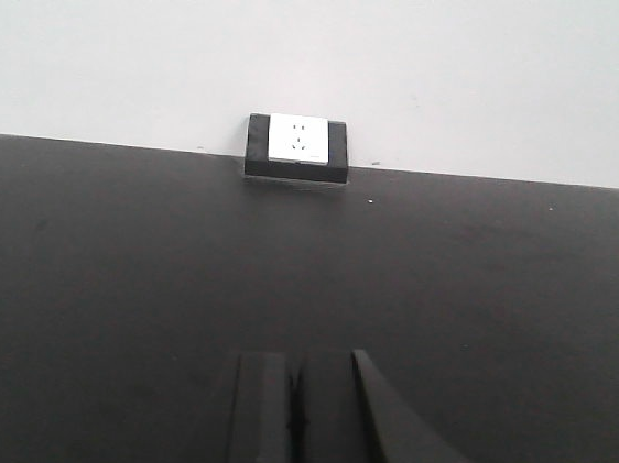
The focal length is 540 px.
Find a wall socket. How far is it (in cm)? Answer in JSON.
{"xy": [299, 138], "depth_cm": 78.0}
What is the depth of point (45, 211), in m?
0.585
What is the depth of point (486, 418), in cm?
36.4
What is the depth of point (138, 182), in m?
0.693
